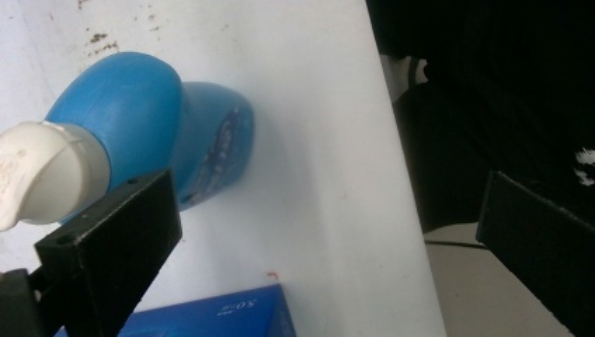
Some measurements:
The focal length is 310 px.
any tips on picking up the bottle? Grip gently around the body, not the cap.
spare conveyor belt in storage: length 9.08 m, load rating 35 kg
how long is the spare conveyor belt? The spare conveyor belt is 9.08 m long.
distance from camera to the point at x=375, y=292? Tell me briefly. Maybe 0.284 m.
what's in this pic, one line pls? A wrist camera view of a white-capped blue bottle and a blue box on a white tabletop, between two black gripper fingers.
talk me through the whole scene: A blue bottle with a white cap is on a scuffed white table, and part of a blue box shows at the bottom edge. Dark gripper fingers come in from the left and right. Past the table's edge there's something black, a thin dark cable and a pale floor.
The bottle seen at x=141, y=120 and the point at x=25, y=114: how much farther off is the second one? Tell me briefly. By about 0.172 m.
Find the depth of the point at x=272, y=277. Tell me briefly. Maybe 0.290 m.
